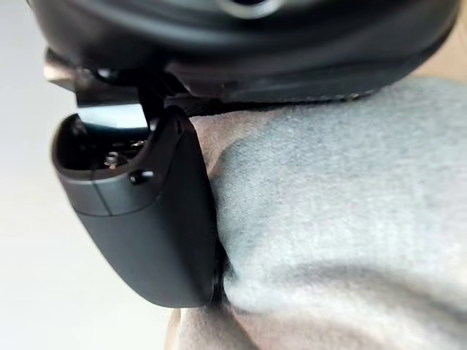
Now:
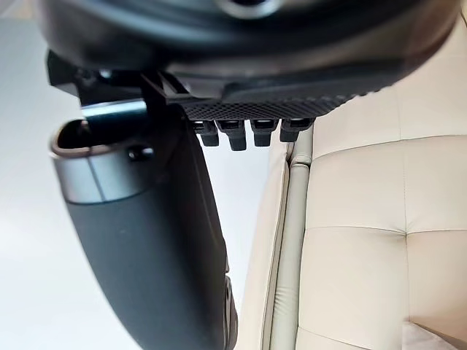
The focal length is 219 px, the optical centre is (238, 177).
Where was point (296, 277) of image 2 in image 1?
hidden
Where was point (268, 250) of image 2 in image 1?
hidden
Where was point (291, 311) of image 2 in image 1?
hidden
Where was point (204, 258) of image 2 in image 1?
on the gripper
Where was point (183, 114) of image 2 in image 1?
on the gripper
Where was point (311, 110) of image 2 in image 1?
on the gripper
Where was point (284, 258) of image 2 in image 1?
hidden
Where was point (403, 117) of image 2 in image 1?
hidden
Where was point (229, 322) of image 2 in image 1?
on the gripper
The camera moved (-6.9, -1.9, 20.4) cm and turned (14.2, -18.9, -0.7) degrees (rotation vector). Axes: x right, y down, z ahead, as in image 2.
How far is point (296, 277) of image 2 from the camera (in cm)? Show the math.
Same point in image 1: hidden, so can't triangulate
Estimated depth ≈ 60.2 cm
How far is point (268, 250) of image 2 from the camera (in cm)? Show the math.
Same point in image 1: hidden, so can't triangulate
Estimated depth ≈ 65.3 cm
